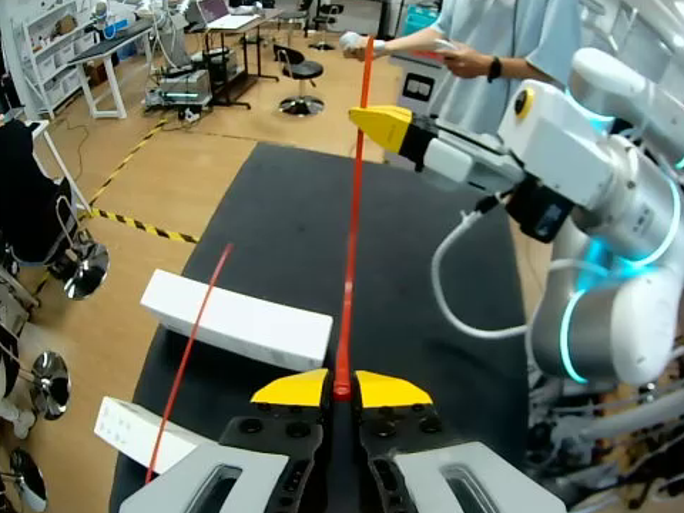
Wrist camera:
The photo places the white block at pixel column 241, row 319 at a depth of 14.9 inches.
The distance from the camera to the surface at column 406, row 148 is 7.8 inches.
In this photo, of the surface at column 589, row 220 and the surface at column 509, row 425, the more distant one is the surface at column 509, row 425.
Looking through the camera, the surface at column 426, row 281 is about 22.5 inches away.
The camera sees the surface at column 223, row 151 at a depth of 74.9 inches.
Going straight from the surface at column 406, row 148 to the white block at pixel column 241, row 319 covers 11.8 inches.
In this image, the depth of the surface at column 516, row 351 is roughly 19.7 inches.
